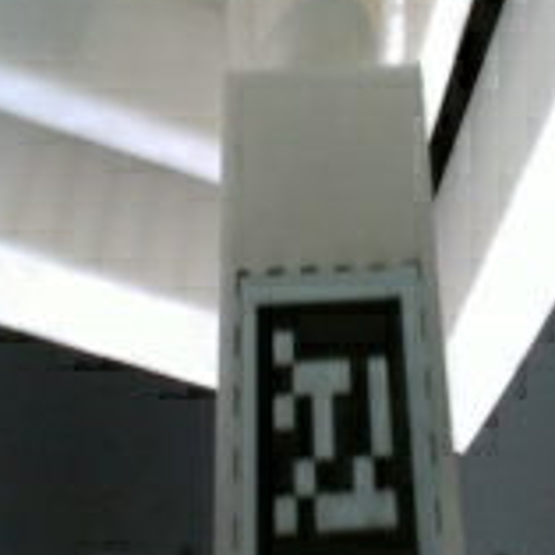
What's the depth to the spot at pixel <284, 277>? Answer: around 8.0 cm
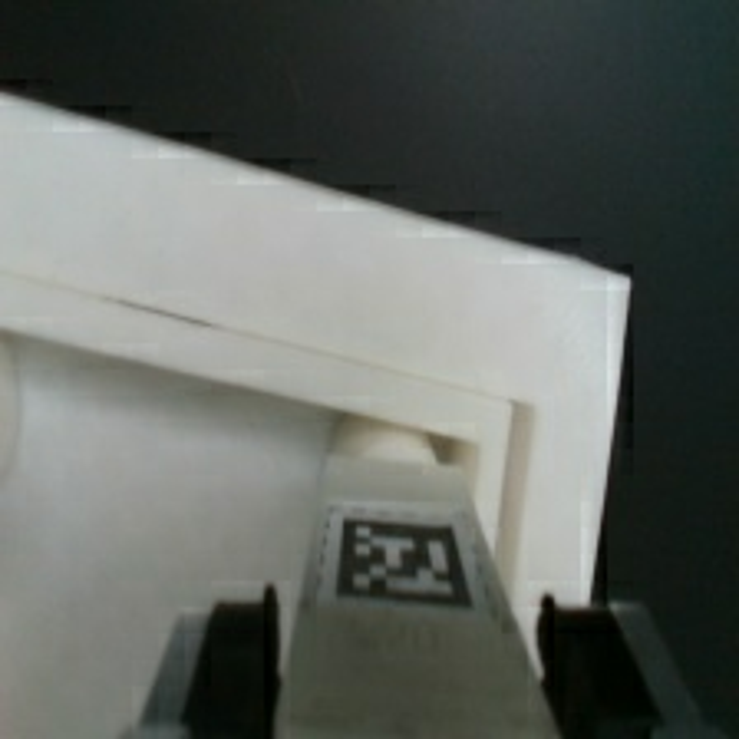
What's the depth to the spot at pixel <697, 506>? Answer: around 16.1 cm
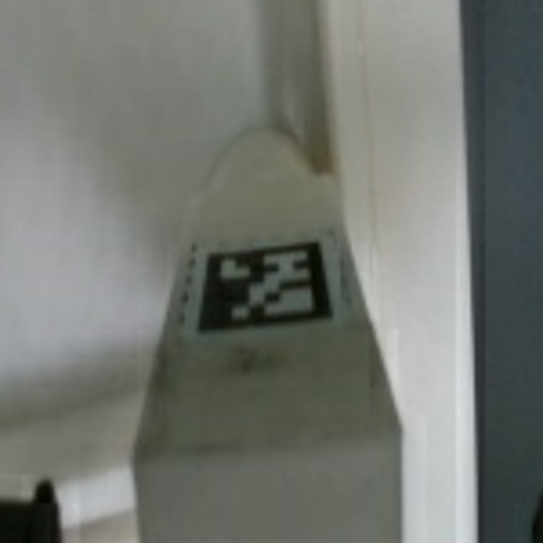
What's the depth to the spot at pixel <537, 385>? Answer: around 16.9 cm
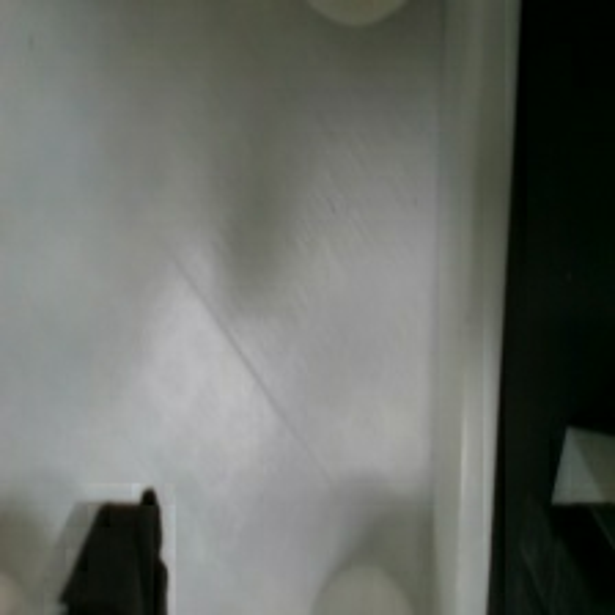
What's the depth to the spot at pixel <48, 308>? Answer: around 11.5 cm
